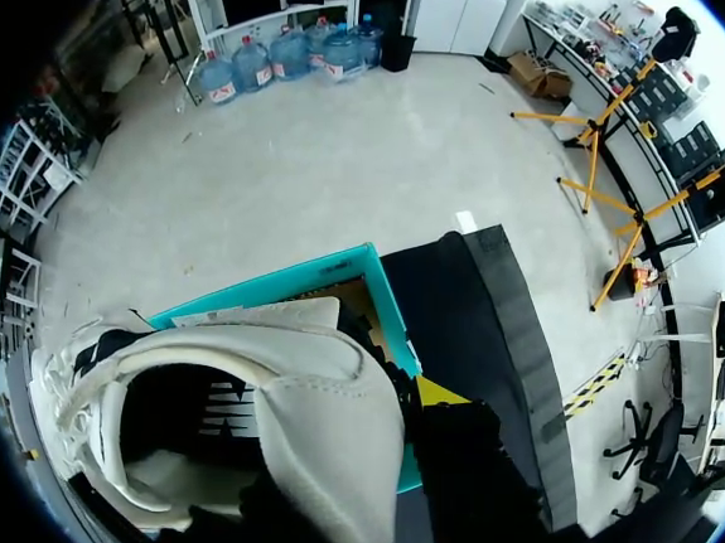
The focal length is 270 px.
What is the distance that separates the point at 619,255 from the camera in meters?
1.31

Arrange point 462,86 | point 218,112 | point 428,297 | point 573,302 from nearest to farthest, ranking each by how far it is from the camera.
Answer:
point 428,297
point 573,302
point 218,112
point 462,86

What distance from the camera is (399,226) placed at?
132.0cm

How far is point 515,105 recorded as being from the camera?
1672 mm

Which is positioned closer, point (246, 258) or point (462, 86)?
point (246, 258)

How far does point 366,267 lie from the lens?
36.8 cm

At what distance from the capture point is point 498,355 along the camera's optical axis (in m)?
0.41

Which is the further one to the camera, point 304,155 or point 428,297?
point 304,155

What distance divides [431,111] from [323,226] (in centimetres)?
114.3

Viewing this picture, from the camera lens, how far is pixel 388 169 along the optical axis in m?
1.41

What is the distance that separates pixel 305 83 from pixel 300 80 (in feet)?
0.28

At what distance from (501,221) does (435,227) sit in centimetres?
41.3

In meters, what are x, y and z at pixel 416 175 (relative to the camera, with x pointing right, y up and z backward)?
(0.296, 0.544, -1.405)

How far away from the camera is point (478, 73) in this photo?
5.828 feet

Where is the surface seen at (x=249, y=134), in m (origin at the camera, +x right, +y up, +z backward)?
(-0.778, 0.909, -1.483)

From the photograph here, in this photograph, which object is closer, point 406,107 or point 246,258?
point 246,258

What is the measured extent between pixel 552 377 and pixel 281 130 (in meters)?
1.81

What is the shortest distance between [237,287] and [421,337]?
291mm

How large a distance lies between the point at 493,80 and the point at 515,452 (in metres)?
2.73

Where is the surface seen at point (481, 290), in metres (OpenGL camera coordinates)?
(0.212, -0.033, -0.441)

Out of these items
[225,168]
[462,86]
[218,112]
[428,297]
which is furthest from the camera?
[462,86]

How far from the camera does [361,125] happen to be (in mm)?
1504

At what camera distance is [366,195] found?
4.471 feet
